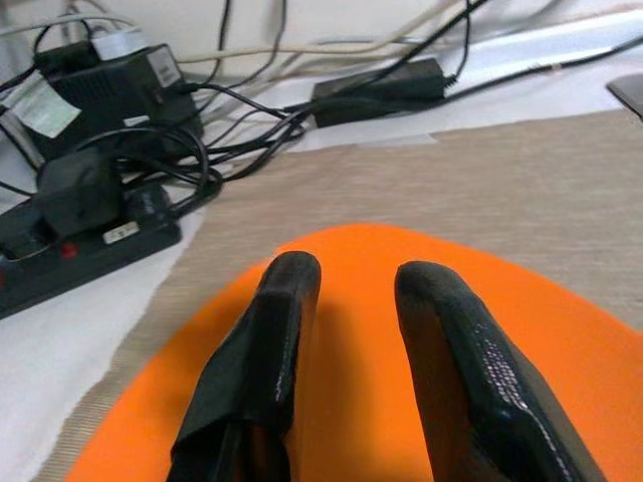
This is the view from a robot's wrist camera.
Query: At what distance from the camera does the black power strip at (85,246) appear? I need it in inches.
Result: 12.1 in
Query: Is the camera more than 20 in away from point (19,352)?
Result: no
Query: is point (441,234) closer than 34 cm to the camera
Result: yes
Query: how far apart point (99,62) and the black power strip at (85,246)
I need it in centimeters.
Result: 21.1 cm
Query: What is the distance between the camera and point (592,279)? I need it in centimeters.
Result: 19.8 cm
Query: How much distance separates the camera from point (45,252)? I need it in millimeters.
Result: 309 mm
